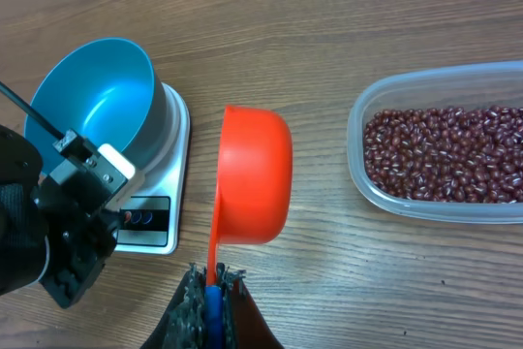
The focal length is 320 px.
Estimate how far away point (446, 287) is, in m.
0.260
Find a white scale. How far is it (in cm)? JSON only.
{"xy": [147, 236], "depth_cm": 35.1}
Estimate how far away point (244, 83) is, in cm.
39.6
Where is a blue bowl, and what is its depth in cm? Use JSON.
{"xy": [100, 96], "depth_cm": 40.1}
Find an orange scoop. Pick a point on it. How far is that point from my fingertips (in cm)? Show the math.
Where the fingertips would meet: pixel (220, 288), depth ≈ 9.5 cm
Orange scoop: pixel (255, 161), depth ≈ 10.1 cm
Forward = object depth - fingertip depth = 10.1 - 9.5 = 0.6 cm
Right of the fingertips ≈ 1.1 cm
Down from the fingertips ≈ -3.9 cm
Distance = sqrt(forward^2 + right^2 + down^2) = sqrt(0.6^2 + 1.1^2 + (-3.9)^2) = 4.1 cm
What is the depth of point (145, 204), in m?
0.360
